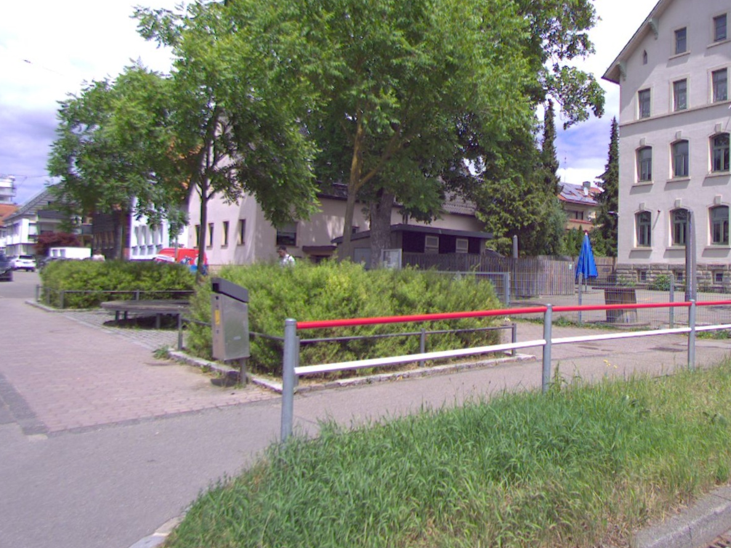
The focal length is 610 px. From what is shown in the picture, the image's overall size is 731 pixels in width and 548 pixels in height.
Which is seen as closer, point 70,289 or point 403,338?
point 403,338

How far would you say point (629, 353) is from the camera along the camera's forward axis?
9.45 meters

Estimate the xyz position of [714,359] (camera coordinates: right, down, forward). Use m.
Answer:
(5.17, 1.23, 8.53)

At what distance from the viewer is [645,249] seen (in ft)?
112

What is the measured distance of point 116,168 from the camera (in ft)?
56.2

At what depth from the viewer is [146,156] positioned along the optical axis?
13.9 meters

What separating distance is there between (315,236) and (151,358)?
23149 millimetres

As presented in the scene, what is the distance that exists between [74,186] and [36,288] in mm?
3799

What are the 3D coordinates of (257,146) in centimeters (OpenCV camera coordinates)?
(-216, -248, 1269)

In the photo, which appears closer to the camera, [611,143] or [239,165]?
[239,165]

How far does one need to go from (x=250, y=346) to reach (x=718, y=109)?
32.1m

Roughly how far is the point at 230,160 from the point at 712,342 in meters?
10.4

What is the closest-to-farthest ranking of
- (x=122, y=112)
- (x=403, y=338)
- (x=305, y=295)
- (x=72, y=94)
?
(x=305, y=295), (x=403, y=338), (x=122, y=112), (x=72, y=94)

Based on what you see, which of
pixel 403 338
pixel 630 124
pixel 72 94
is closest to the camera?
pixel 403 338

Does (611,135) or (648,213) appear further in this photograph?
(611,135)

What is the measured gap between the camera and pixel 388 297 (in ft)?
26.3

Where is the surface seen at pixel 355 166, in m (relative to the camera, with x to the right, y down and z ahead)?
(-0.13, -1.53, 9.06)

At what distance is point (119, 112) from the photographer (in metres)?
11.1

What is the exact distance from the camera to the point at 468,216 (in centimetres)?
3851

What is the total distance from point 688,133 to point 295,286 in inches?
1247

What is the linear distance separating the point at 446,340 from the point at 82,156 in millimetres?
12604

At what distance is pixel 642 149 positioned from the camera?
3489 centimetres

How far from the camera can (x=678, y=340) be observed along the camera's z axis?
37.8ft
